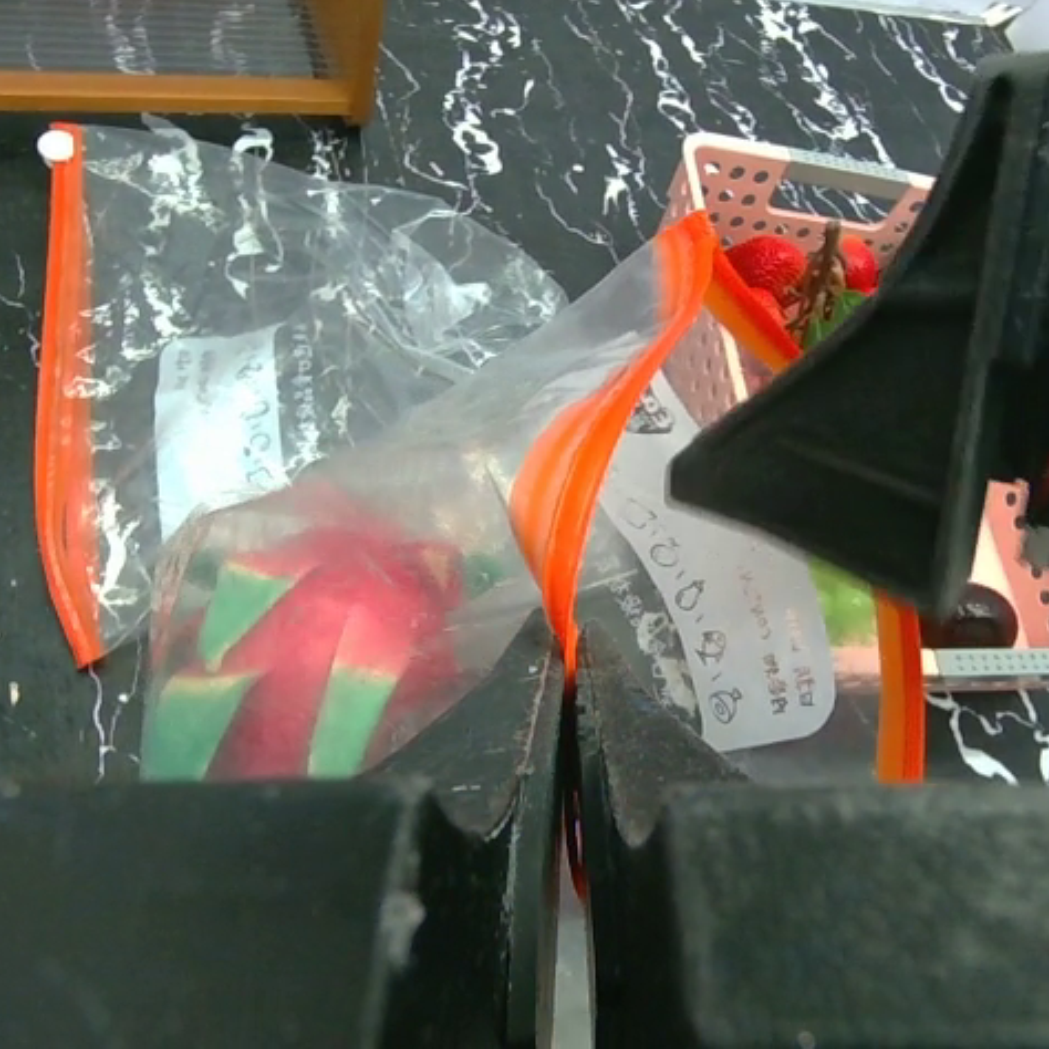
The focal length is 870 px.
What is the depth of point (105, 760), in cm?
31.5
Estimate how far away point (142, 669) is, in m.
0.332
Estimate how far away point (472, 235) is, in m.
0.484
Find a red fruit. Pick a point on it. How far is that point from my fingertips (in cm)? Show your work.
Where the fingertips would meet: at (568, 634), depth ≈ 14.9 cm
Red fruit: at (764, 262), depth ≈ 45.0 cm
Forward = object depth - fingertip depth = 45.0 - 14.9 = 30.1 cm
Right of the fingertips ≈ 9.8 cm
Down from the fingertips ≈ -15.5 cm
Total distance = sqrt(forward^2 + right^2 + down^2) = sqrt(30.1^2 + 9.8^2 + (-15.5)^2) = 35.2 cm
